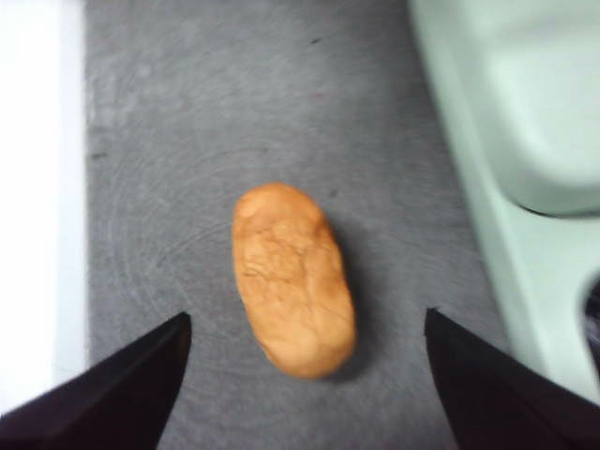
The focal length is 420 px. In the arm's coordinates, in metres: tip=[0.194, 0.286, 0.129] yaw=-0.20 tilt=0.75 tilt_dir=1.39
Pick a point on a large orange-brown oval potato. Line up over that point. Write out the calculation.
Large orange-brown oval potato: at (288, 267)
Spot straight below the gripper: (310, 345)
Error right in the picture ≈ -0.010 m
Error up in the picture ≈ 0.034 m
Picture right, in the arm's axes = (cos(yaw), sin(yaw)) = (cos(-0.20), sin(-0.20)) = (0.980, -0.199)
Picture up, in the arm's axes = (-sin(yaw), cos(yaw)) = (0.199, 0.980)
Move = error right · picture right + error up · picture up = -0.010 · (0.980, -0.199) + 0.034 · (0.199, 0.980) = (-0.003, 0.035) m
Goal = tip + move = (0.194, 0.286) + (-0.003, 0.035) = (0.191, 0.321) m
Distance to move = √((-0.003)² + 0.035²) = 0.035 m
Already lined up (within 0.02 m)? 0.035 ≥ 0.02, so no
